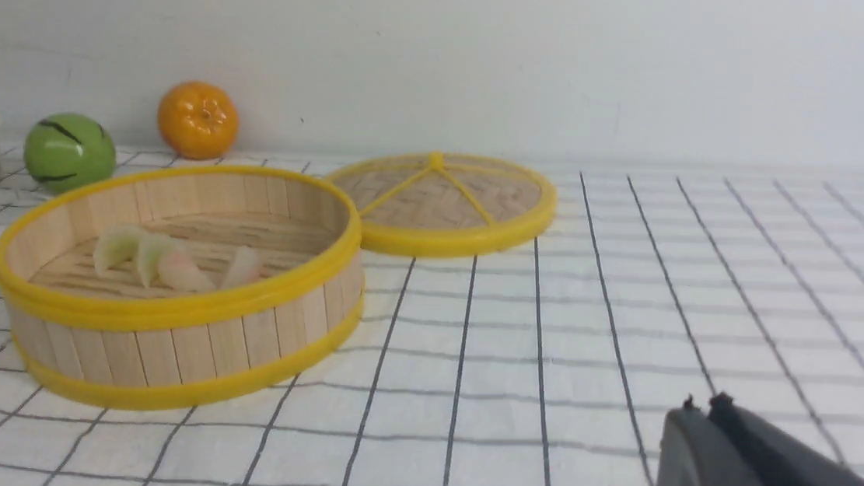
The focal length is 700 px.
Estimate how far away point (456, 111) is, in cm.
76.7
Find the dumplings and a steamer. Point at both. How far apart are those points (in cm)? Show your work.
Dumplings: at (166, 263), depth ~ 45.9 cm
Steamer: at (183, 306), depth ~ 37.2 cm
Gap in the image plane ~ 4.9 cm
Depth gap = 45.9 - 37.2 = 8.7 cm
Distance = sqrt(gap in the image plane**2 + depth gap**2) = sqrt(4.9**2 + 8.7**2) = 10.0 cm
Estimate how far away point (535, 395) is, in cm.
40.2
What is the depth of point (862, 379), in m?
0.410
